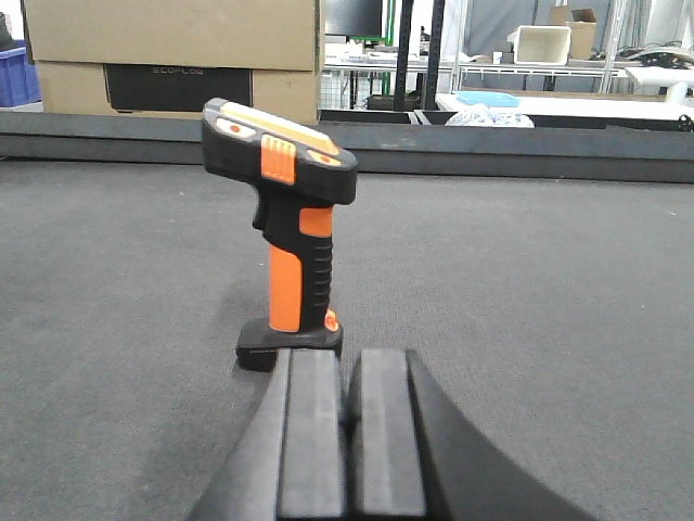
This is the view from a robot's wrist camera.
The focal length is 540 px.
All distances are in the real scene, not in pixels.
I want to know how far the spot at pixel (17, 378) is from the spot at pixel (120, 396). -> Approx. 7.9 cm
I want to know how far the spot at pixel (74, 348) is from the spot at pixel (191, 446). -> Approx. 15.1 cm
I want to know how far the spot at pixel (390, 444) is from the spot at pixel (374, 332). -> Approx. 35.7 cm
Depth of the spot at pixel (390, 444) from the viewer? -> Approx. 9.0 cm
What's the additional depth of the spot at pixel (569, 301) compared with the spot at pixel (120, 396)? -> Approx. 14.8 cm
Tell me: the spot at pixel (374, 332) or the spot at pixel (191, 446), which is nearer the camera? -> The spot at pixel (191, 446)
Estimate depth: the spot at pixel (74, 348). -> Approx. 40.9 cm
